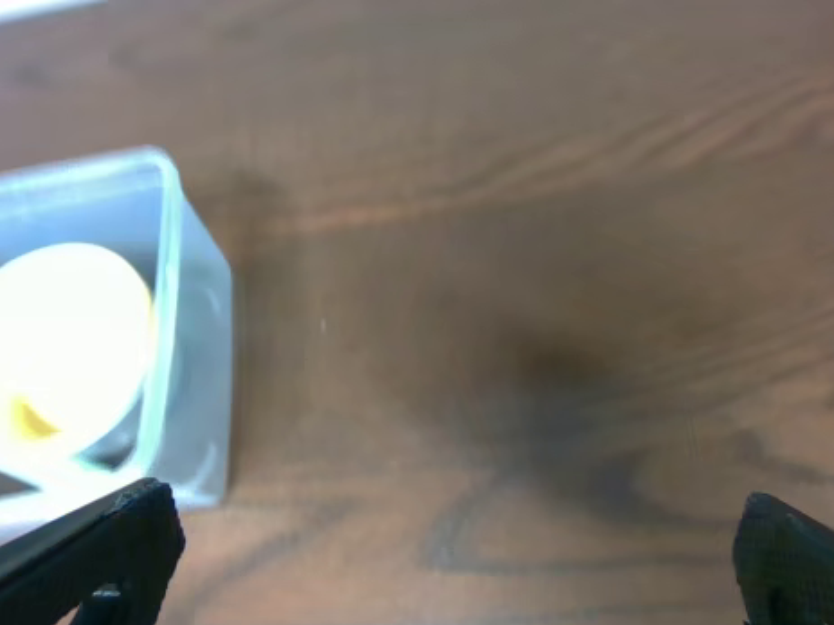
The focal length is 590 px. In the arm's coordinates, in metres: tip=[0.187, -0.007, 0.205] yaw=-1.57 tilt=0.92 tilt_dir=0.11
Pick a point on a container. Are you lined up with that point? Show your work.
Container: pixel (107, 200)
Where the gripper would land, going straight down: (509, 597)
Error right in the picture ≈ -0.212 m
Error up in the picture ≈ 0.196 m
Picture right, in the arm's axes = (cos(yaw), sin(yaw)) = (cos(-1.57), sin(-1.57)) = (0.001, -1.000)
Picture up, in the arm's axes = (-sin(yaw), cos(yaw)) = (1.000, 0.001)
Move = error right × picture right + error up × picture up = -0.212 × (0.001, -1.000) + 0.196 × (1.000, 0.001) = (0.196, 0.212) m
Target = tip + move = (0.187, -0.007) + (0.196, 0.212) = (0.383, 0.205) m
Length of the move = √(0.196² + 0.212²) = 0.289 m
Lined up (within 0.02 m)? 0.289 ≥ 0.02, so no
